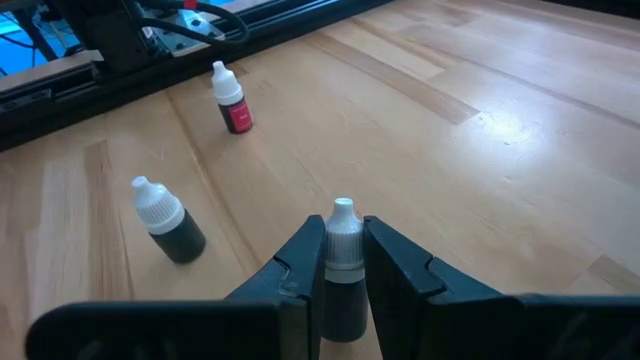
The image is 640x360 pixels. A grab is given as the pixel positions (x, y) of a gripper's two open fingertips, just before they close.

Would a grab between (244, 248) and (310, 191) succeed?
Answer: No

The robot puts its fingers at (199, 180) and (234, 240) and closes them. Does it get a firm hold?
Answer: No

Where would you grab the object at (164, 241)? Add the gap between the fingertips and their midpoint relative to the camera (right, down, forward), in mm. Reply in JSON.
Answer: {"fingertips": [[134, 260], [212, 205]], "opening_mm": 40, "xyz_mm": [-66, 24, 150]}

